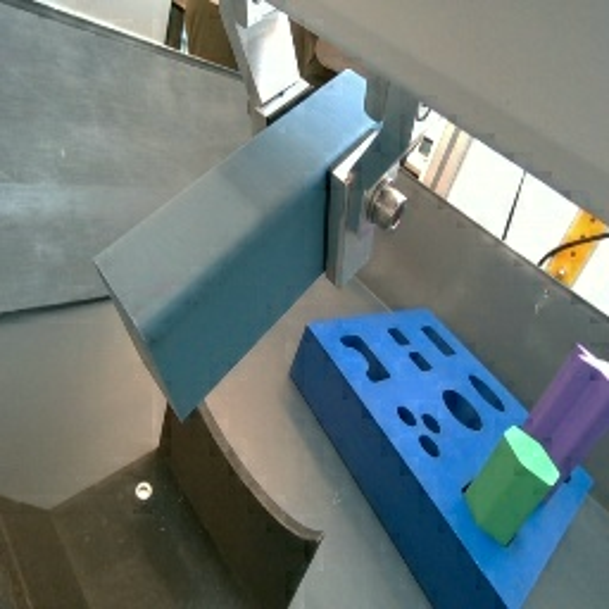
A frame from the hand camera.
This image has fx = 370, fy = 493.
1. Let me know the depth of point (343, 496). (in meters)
roughly 0.308 meters
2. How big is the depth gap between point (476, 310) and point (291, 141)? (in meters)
roughly 0.414 meters
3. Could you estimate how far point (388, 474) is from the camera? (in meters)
roughly 0.297 meters
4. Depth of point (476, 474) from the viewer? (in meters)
roughly 0.283 meters
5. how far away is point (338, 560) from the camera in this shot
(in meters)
roughly 0.267 meters
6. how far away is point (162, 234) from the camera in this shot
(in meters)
roughly 0.098 meters
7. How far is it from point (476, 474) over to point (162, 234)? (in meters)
roughly 0.278 meters
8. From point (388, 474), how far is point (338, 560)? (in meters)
roughly 0.064 meters
